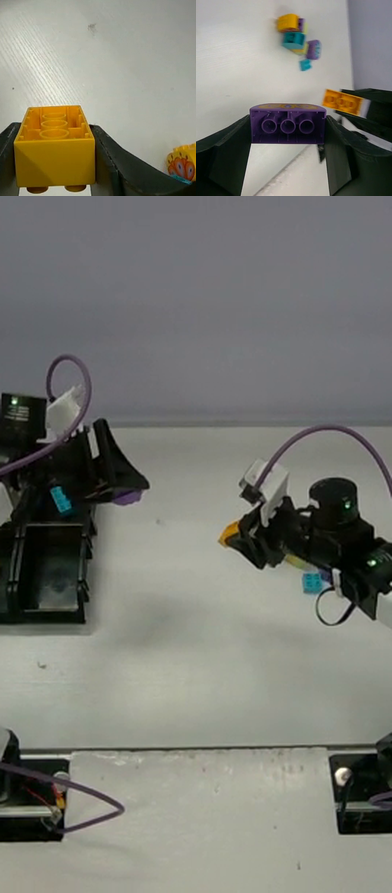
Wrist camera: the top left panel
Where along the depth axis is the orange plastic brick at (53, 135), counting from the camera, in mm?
123
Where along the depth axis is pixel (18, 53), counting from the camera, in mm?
385
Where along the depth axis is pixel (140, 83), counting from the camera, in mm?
413
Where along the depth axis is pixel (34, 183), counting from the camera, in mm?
111
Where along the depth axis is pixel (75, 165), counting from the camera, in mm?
113
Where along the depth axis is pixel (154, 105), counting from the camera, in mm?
408
